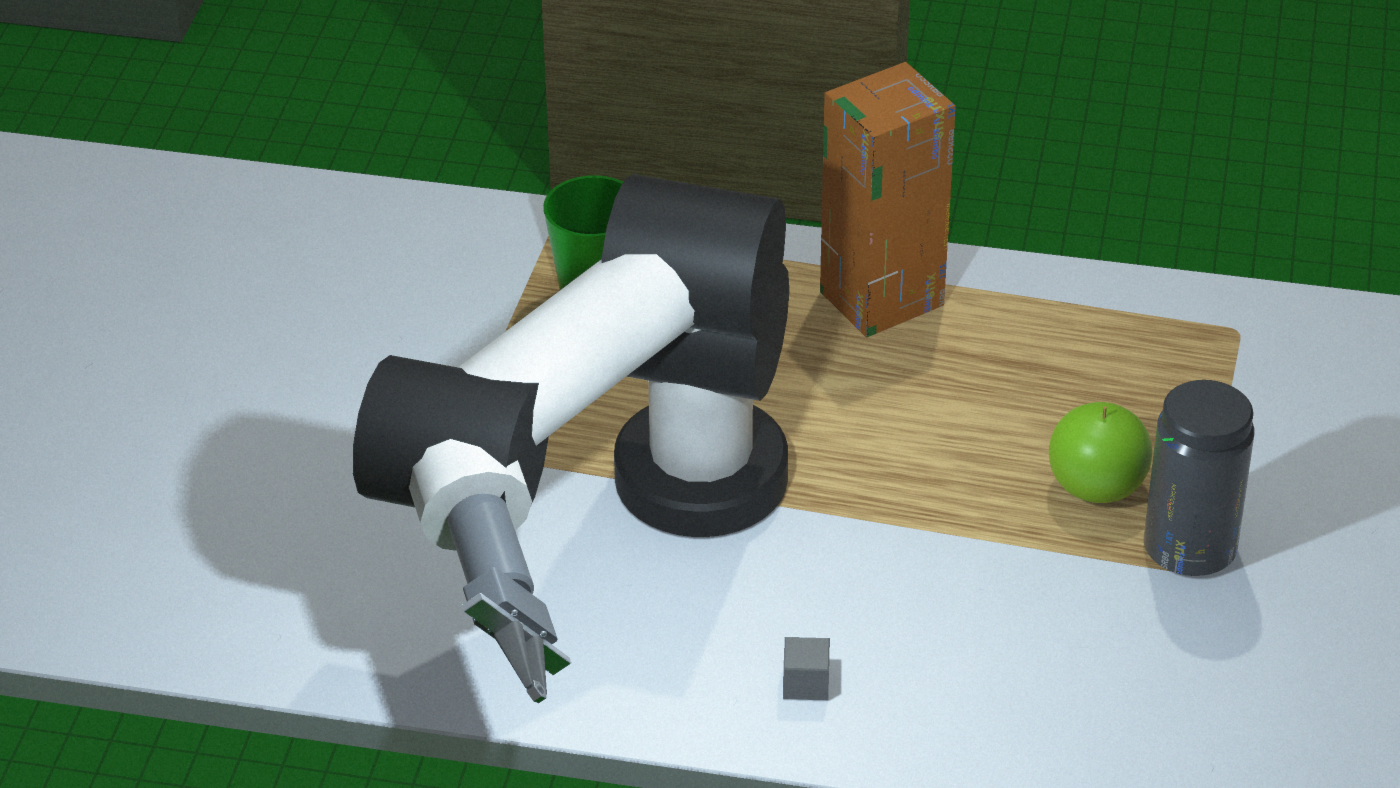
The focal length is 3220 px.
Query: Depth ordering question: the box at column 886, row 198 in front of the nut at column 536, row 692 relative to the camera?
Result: No.
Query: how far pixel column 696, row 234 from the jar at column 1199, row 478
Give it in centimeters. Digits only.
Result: 41
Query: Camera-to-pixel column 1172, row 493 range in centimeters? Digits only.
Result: 236
